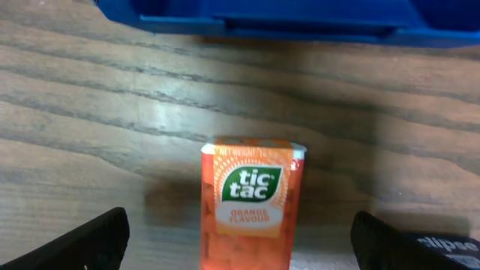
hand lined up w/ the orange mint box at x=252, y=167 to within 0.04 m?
yes

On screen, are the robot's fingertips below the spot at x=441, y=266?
no

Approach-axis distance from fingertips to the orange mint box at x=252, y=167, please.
0.2 in

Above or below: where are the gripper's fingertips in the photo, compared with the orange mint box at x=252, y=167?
below

